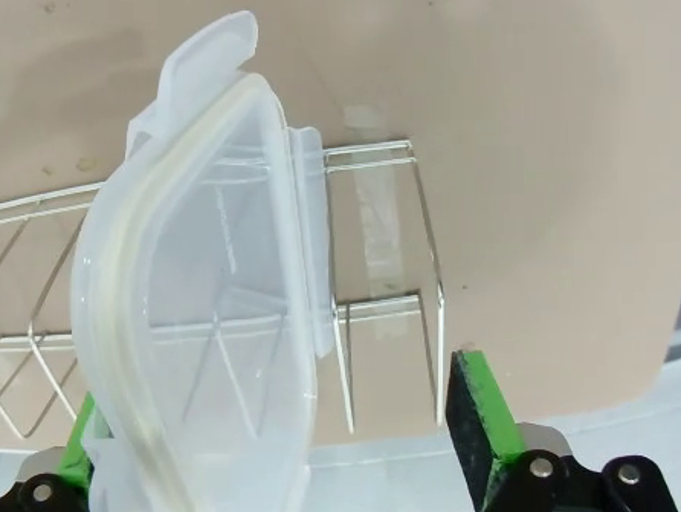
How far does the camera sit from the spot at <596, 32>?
206 millimeters.
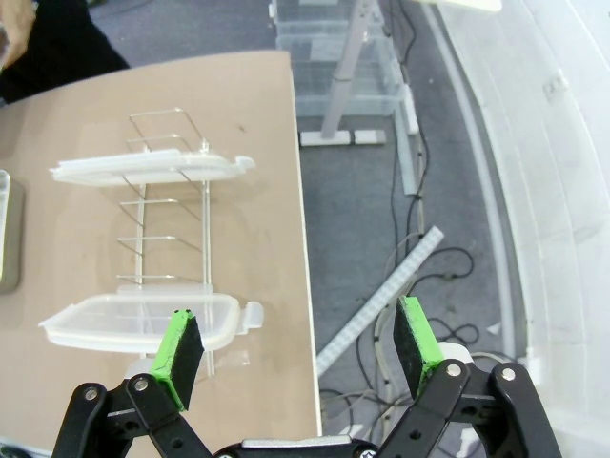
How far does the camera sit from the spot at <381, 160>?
1622 millimeters.
